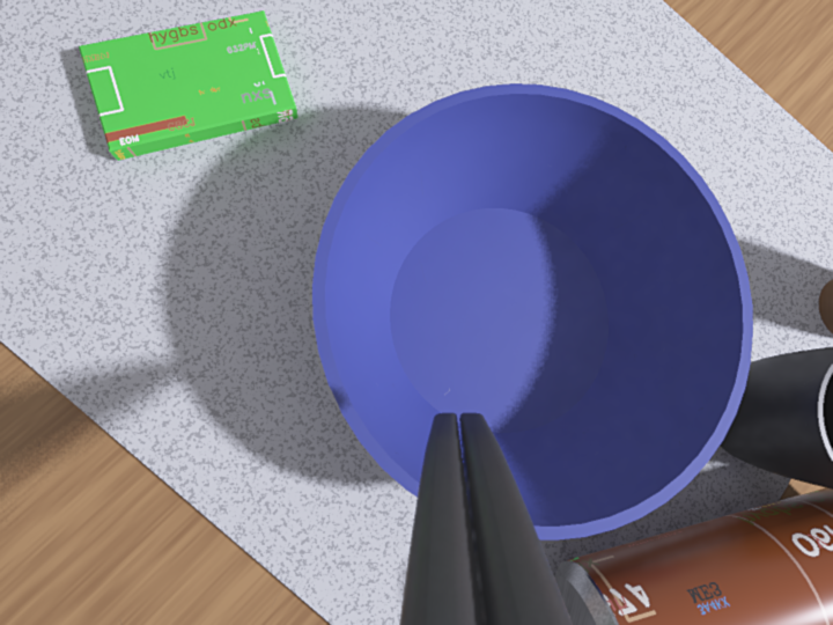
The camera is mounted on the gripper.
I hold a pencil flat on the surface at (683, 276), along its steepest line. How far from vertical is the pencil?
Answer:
Approximately 27°
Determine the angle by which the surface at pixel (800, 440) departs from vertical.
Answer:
Approximately 1°
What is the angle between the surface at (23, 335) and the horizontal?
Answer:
Approximately 0°
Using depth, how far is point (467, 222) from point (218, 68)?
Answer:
Approximately 11.5 centimeters
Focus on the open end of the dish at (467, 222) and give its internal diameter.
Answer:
Approximately 14.2 centimeters
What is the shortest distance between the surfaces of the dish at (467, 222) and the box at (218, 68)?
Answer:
Approximately 5.3 centimeters
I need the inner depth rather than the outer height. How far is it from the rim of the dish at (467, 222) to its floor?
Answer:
Approximately 4.6 centimeters
